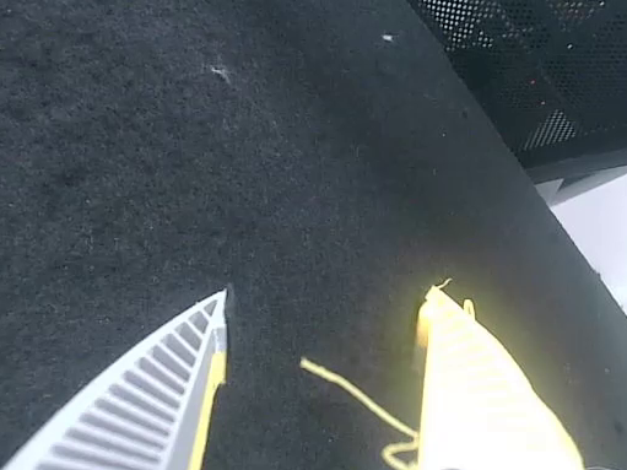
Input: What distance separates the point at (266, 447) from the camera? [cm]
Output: I'd estimate 19.8 centimetres.
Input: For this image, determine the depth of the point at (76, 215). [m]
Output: I'd say 0.189 metres.
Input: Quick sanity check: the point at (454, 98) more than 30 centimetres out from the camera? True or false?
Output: True
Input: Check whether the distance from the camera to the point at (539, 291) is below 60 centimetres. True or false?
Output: True
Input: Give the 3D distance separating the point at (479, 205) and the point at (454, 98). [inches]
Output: roughly 3.4 inches
